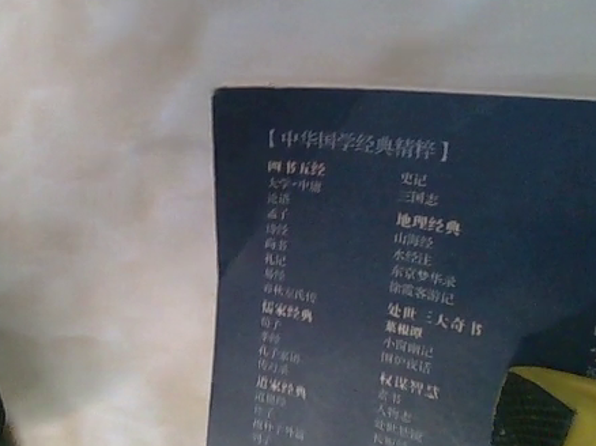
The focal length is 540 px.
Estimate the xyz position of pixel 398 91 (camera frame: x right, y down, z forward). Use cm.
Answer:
(1.9, -2.5, 10.2)

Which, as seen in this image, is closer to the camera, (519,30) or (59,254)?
(519,30)

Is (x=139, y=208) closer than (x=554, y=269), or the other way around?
(x=554, y=269)

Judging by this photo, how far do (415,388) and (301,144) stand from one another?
2.13 inches

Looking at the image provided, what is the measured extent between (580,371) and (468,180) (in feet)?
0.123

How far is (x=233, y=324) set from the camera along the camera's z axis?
12.9 cm

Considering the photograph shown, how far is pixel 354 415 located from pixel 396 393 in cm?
1.2

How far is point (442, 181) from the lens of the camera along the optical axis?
10.1 cm

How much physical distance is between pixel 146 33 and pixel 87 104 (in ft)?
0.087

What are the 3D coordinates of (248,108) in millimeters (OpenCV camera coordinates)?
(-11, -25, 116)

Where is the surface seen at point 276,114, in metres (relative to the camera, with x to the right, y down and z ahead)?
(-0.005, -0.023, 0.113)

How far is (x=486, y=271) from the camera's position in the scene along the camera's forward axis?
0.331 feet

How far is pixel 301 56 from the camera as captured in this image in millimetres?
109

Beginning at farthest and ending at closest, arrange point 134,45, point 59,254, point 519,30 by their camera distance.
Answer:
point 59,254
point 134,45
point 519,30

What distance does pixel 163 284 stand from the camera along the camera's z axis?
13.7 centimetres

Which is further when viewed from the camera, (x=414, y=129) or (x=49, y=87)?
(x=49, y=87)

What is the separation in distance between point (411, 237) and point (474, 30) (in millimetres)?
39

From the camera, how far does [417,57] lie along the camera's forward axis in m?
0.100

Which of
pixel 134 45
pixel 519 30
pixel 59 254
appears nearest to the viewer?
pixel 519 30

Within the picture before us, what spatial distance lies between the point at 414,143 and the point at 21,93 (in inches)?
4.41

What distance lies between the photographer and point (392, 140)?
0.104 meters

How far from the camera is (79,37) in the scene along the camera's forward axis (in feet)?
0.434

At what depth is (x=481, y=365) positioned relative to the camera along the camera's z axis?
0.104 m
